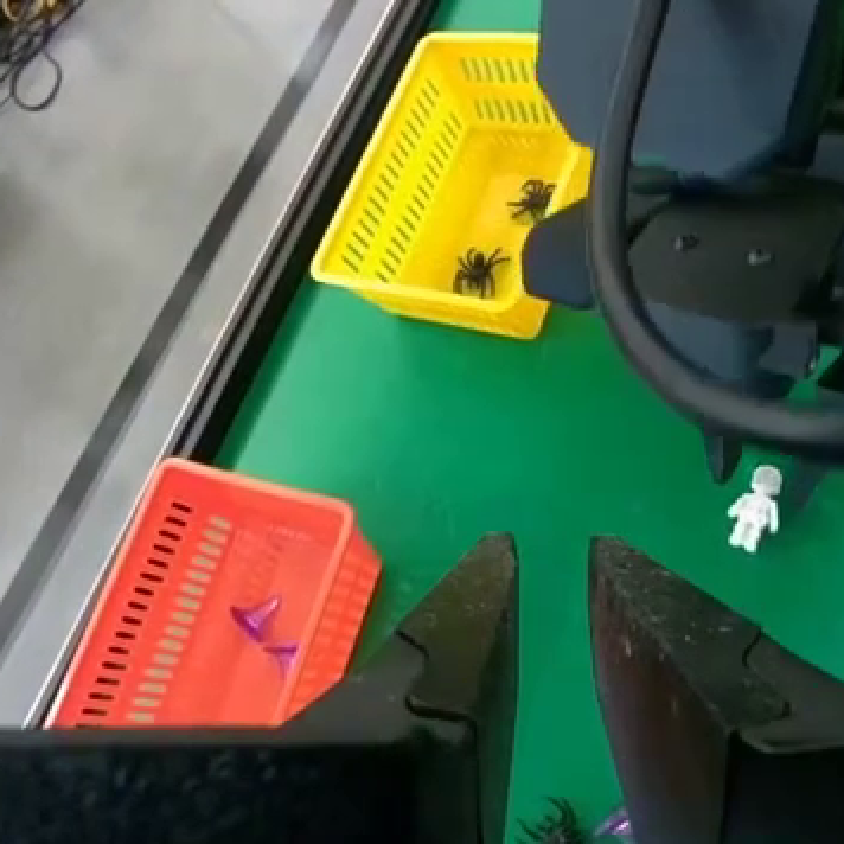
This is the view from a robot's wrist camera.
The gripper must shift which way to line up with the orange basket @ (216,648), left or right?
left
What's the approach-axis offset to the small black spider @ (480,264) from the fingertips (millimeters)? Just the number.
311
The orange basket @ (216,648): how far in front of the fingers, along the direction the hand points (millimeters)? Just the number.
218
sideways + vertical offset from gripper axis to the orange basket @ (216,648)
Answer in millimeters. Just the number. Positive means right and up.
[-141, -170]
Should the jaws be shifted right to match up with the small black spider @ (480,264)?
nope
